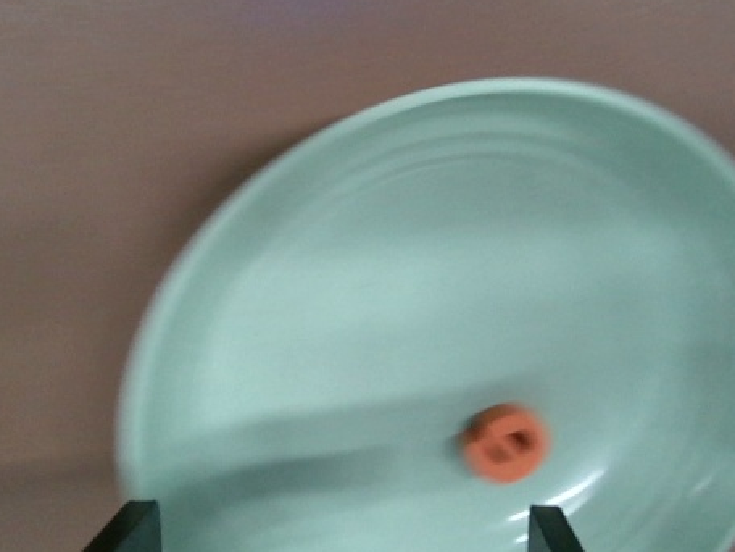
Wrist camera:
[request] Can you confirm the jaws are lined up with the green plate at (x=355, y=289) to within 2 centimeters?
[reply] Nope.
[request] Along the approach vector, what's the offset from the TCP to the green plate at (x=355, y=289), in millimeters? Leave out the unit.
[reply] 19
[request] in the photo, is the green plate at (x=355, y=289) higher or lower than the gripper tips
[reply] Higher.
